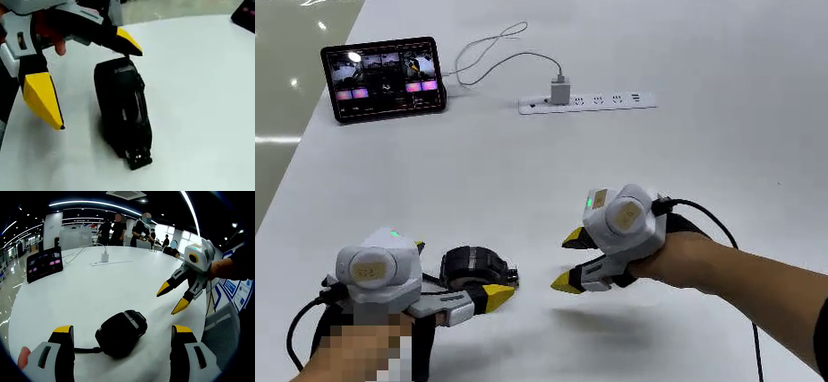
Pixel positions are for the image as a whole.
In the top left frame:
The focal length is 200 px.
Q1. From this vantage point, how far off is the tape measure seen at (124, 111) (mm)? A rough figure will do. Digits only.
A1. 190

Q2. How far away does the surface at (138, 189) sit from the point where this was shot (mm)? A rough figure will do. Digits only.
A2. 179

Q3. How far is the surface at (90, 157) from where the picture was taken (mm)? A rough figure will do. Digits only.
A3. 220

Q4. The surface at (175, 145) is how far from the camera (mm)? A rough figure will do. Digits only.
A4. 210

Q5. Tell me which of the surface at (96, 82) and the surface at (207, 183) is more distant from the lens.
A5. surface at (96, 82)

Q6. Checking: how far is the surface at (70, 139) from my camera right now (mm)? A rough figure will do. Digits only.
A6. 246

Q7. How far does the surface at (187, 37) lie from the point of view of this shot (mm)? A rough figure will do. Digits only.
A7. 412

Q8. Length of the straight line joining the surface at (187, 37) and the surface at (175, 145) (mm)? A rough figure will do. Digits only.
A8. 284

